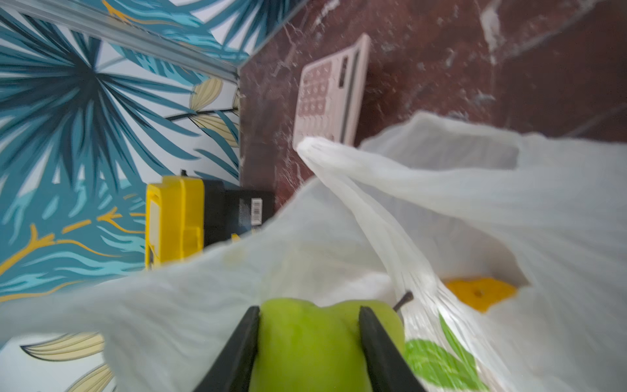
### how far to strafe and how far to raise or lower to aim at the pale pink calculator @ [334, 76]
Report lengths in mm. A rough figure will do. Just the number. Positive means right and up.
+30, +86

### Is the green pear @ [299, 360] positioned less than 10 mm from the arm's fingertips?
No

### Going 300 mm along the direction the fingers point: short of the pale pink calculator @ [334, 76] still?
No

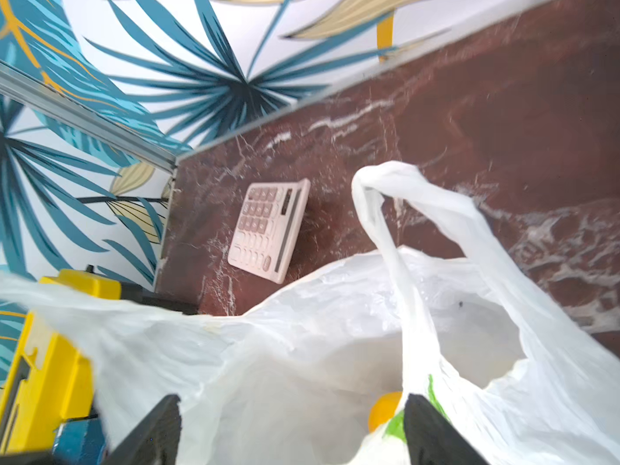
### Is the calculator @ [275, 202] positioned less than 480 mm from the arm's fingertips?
Yes

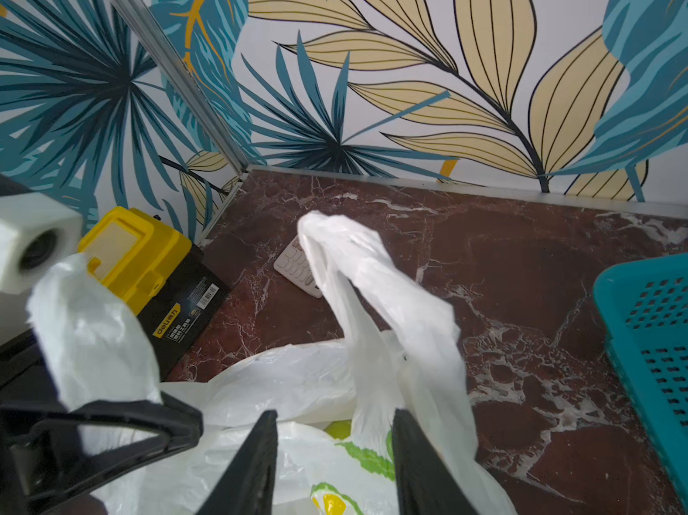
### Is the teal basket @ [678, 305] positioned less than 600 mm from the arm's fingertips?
Yes

